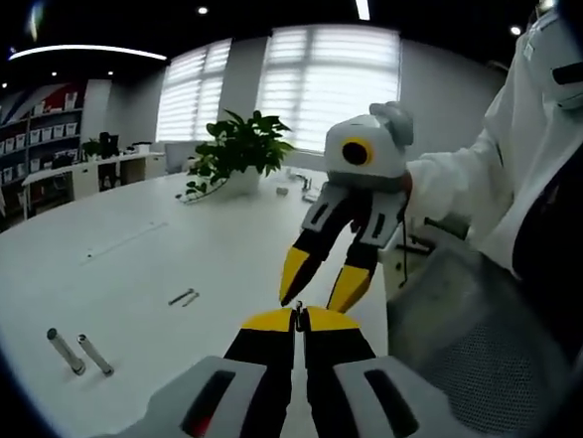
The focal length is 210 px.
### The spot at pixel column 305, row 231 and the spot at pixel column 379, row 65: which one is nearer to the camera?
Looks like the spot at pixel column 305, row 231.

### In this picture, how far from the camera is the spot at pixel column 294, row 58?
Somewhere near 2.1 metres.

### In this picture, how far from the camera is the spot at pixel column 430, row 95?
1.7 metres or so.

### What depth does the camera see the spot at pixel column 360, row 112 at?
Around 2.1 metres.

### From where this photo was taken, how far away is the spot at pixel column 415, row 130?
Roughly 1.9 metres from the viewpoint.

